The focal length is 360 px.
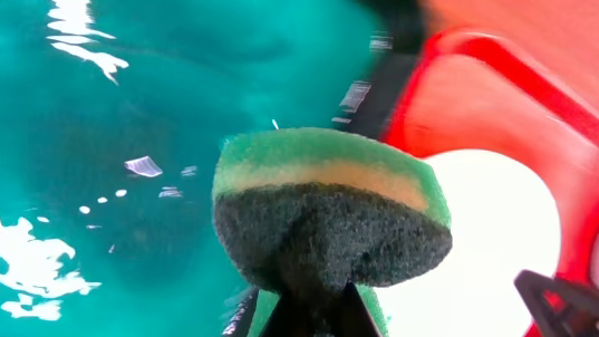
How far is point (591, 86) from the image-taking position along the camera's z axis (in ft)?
0.793

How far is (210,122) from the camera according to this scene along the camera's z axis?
18.5cm

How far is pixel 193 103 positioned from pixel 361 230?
13.1cm

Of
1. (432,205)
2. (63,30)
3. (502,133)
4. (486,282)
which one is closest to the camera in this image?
(432,205)

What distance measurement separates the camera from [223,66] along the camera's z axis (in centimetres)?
18.0

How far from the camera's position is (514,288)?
0.270 meters

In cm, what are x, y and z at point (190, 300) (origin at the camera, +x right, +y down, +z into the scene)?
(-6.2, 7.5, 21.0)

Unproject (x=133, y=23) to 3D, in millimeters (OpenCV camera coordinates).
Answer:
(-74, -65, 166)

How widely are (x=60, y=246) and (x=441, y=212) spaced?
185 millimetres

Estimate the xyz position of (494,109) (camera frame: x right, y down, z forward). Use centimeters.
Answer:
(12.6, -3.8, 22.4)

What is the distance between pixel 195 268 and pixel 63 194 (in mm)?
74

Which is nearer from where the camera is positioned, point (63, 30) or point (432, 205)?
point (432, 205)

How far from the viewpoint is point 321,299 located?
0.080 meters

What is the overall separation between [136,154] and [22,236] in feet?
0.214

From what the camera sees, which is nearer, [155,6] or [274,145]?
[274,145]

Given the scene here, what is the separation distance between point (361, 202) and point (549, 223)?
0.851 feet

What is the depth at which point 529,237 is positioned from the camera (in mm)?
258

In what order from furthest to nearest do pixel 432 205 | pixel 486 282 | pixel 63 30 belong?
pixel 486 282 > pixel 63 30 > pixel 432 205

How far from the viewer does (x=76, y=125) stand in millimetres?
172

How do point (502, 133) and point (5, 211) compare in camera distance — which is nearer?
point (5, 211)

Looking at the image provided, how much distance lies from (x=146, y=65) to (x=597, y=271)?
370 mm

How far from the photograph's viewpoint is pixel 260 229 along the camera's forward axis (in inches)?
3.05

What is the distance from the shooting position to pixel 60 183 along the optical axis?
6.98 inches
